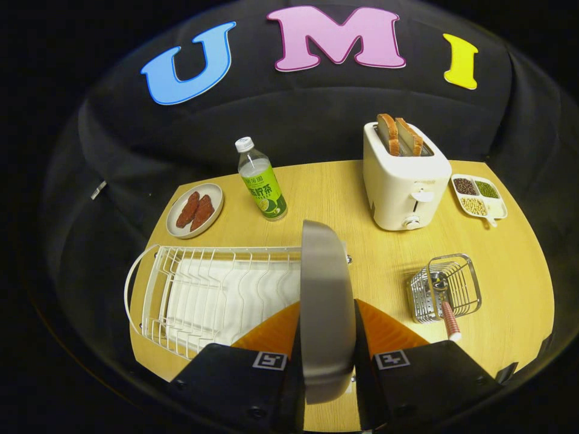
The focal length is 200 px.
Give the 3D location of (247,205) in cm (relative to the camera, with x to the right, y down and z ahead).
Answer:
(-10.9, -3.3, 50.3)

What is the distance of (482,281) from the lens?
0.215 metres

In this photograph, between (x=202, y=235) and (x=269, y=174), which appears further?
(x=202, y=235)

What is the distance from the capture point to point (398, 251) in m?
0.321

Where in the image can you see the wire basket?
[450,283]

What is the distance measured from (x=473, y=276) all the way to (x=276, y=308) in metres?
0.311

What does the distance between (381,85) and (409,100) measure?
10.5 cm

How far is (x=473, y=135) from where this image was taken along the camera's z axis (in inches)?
17.22

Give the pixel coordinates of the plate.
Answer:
(326, 301)

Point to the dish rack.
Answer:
[211, 289]

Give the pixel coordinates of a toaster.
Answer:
[404,181]

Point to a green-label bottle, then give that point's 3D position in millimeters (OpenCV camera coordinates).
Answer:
[262, 179], at (-51, -76, 348)

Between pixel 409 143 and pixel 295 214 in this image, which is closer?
pixel 409 143

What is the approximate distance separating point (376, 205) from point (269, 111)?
411 millimetres

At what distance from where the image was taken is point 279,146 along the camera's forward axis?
57.7cm

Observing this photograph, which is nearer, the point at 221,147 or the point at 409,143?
the point at 409,143

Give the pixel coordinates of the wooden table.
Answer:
(332, 193)

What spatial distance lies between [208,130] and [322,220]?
47.3 centimetres

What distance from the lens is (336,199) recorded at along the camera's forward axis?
0.446m

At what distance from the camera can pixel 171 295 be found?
1.207 feet

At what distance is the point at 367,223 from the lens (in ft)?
1.247

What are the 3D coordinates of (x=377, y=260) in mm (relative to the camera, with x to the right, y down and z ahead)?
(156, 90, 323)

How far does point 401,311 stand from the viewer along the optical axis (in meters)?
0.246
